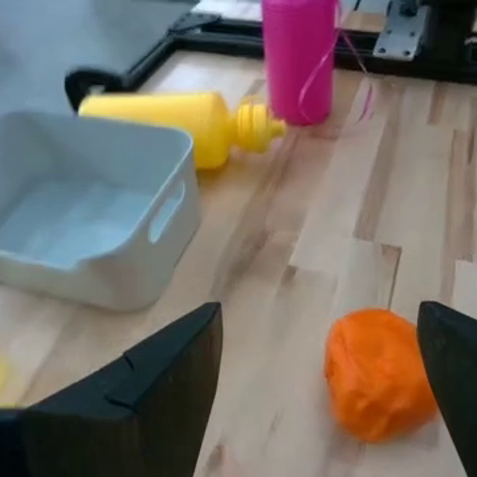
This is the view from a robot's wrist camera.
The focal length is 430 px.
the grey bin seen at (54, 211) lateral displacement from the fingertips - 22.6 cm left.
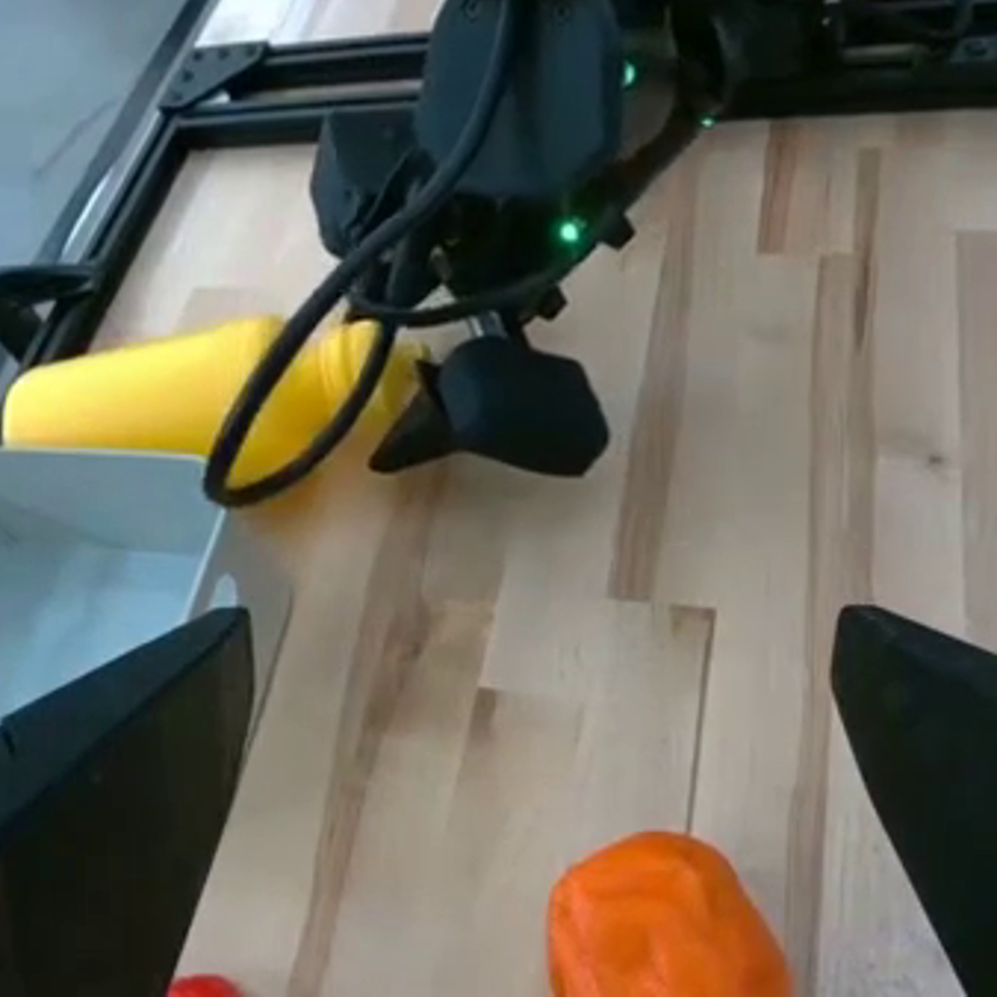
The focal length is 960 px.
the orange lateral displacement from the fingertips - 4.7 cm right.
